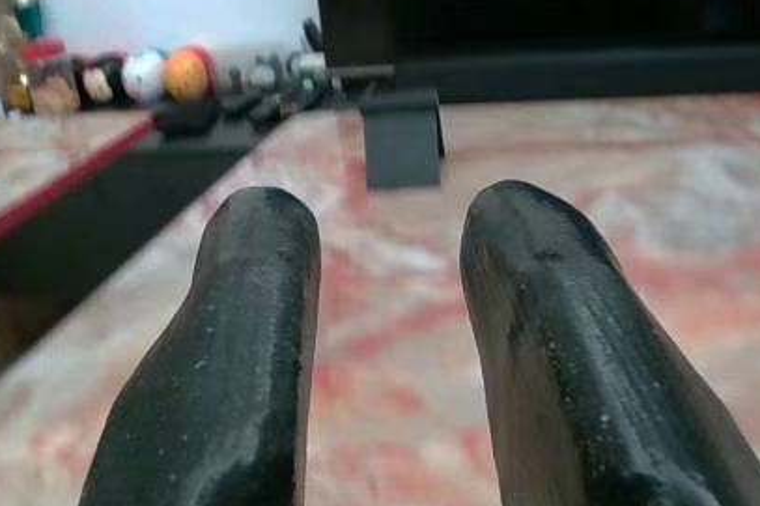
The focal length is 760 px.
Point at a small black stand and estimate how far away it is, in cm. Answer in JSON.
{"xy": [402, 137], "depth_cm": 65.2}
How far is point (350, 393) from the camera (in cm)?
40.4
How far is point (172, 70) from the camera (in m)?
1.668
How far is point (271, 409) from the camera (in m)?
0.061
